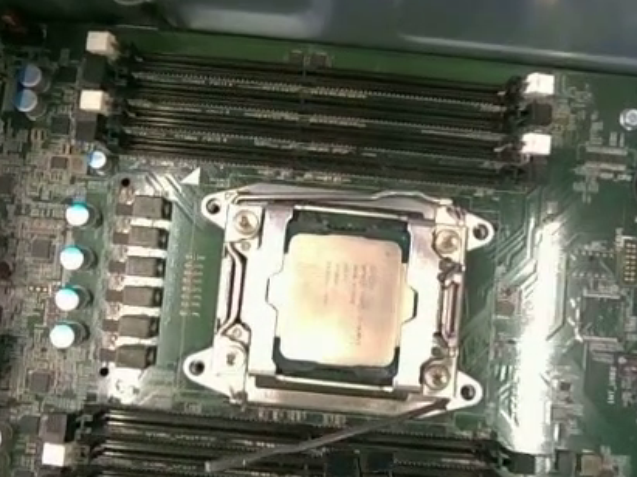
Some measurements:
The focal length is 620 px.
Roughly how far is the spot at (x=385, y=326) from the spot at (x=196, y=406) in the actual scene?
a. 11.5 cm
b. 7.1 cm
b.

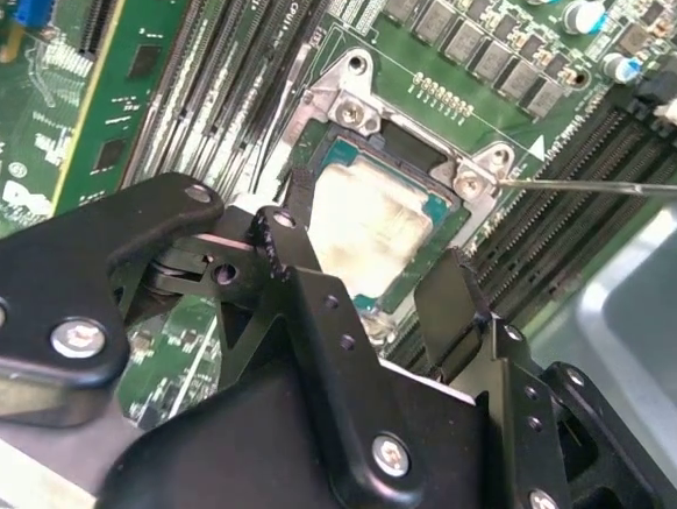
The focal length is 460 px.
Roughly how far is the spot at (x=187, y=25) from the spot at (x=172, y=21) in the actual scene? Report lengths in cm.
0.7 cm

